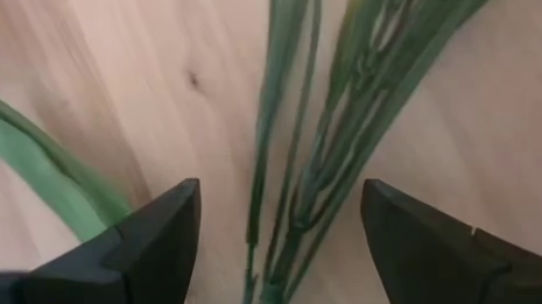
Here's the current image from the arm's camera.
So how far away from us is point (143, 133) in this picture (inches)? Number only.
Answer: 4.8
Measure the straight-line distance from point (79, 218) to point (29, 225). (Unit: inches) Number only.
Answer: 1.2
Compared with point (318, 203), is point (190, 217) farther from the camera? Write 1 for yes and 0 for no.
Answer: 0
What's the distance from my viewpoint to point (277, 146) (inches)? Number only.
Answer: 4.6
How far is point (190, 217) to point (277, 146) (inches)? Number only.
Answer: 1.6
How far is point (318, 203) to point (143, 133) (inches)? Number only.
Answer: 2.4
